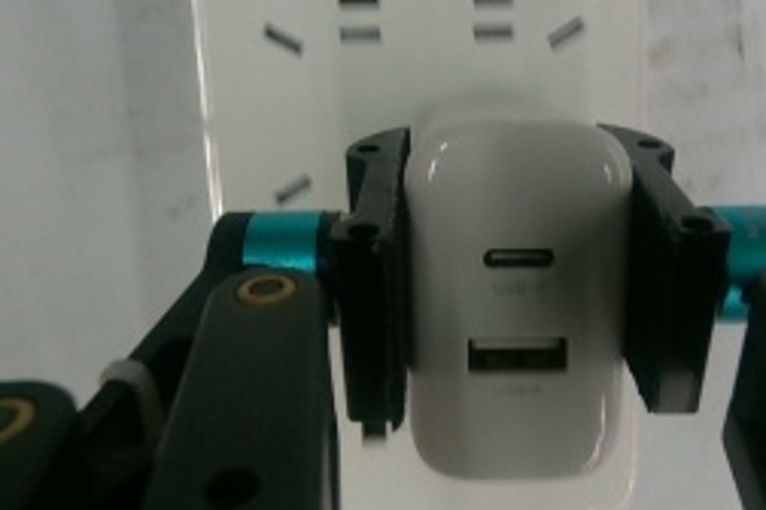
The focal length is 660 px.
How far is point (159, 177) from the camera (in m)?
0.15
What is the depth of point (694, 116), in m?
0.16
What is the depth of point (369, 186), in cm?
9.1
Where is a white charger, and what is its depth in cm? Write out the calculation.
Pixel: (518, 180)
Edges: (414, 292), (621, 292)
Size in pixels = 621 - 414 = 207 px
Real size: about 2.9 cm
Depth = focal length * real size / size in pixels = 660 * 2.9 / 207 = 9.2 cm
